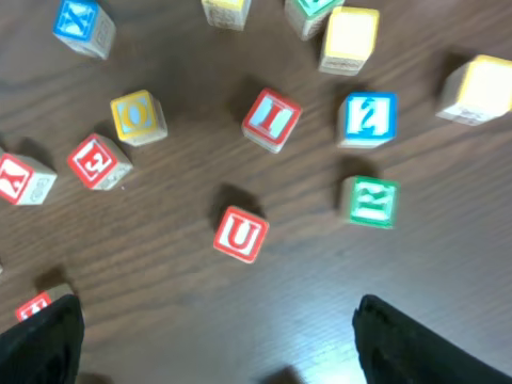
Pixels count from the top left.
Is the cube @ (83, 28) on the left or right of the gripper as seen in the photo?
From what I can see, left.

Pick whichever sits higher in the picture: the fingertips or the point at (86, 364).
The fingertips are higher in the picture.

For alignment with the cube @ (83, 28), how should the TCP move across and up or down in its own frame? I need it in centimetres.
In the gripper's frame, pointing the fingers straight at the cube @ (83, 28) calls for a shift of 9.8 cm to the left and 6.9 cm up.

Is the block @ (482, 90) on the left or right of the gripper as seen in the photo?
From what I can see, right.

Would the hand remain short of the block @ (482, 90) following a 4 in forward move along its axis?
yes

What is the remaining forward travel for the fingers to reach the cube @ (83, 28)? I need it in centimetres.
Estimated 21.2 cm.

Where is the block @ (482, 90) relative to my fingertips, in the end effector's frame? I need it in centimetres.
Move the gripper 16.9 cm to the right, 3.5 cm up and 15.3 cm forward.

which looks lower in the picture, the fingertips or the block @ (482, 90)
In the picture, the fingertips appear lower than the block @ (482, 90).

